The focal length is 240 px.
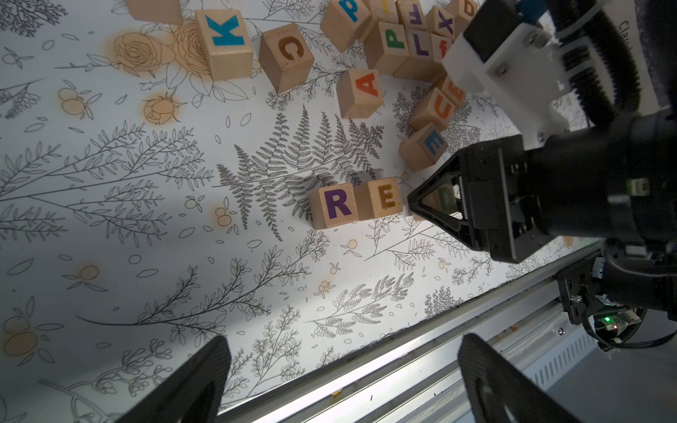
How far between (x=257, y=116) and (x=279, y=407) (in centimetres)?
21.3

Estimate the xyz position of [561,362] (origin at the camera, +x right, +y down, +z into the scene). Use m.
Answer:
(0.294, 0.190, 0.316)

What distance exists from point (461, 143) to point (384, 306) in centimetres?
20.0

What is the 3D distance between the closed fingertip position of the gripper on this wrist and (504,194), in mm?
113

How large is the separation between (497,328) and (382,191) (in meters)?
0.225

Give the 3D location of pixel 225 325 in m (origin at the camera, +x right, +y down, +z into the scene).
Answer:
(-0.083, 0.077, 0.170)

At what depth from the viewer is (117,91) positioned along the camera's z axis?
0.521ft

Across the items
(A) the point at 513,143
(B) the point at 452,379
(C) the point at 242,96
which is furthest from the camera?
(B) the point at 452,379

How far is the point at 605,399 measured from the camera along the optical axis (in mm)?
346

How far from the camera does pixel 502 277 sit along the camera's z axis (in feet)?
0.950

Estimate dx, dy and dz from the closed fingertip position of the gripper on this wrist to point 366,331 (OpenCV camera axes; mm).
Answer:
(22, 52, 118)

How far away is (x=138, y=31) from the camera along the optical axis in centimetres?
16.7

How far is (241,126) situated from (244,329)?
0.476 ft

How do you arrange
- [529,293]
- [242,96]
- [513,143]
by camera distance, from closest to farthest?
[513,143] → [242,96] → [529,293]

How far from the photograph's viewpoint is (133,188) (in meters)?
0.157

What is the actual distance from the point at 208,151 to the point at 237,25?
85 millimetres

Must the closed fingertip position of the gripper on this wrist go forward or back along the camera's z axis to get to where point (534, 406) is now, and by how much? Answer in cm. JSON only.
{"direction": "back", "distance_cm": 3.8}

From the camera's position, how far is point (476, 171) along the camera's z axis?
0.478ft

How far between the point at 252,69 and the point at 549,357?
46.1cm

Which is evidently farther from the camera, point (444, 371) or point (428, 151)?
point (444, 371)

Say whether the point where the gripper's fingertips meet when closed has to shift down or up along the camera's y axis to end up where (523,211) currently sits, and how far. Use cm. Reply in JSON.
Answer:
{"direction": "up", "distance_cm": 5.0}

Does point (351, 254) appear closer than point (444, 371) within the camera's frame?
Yes

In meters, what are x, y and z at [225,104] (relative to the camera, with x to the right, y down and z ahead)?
(-0.090, -0.077, 0.185)

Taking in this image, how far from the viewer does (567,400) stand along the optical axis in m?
0.311

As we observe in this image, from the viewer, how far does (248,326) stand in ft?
0.578

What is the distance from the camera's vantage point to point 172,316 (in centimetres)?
15.8

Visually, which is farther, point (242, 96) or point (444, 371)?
point (444, 371)
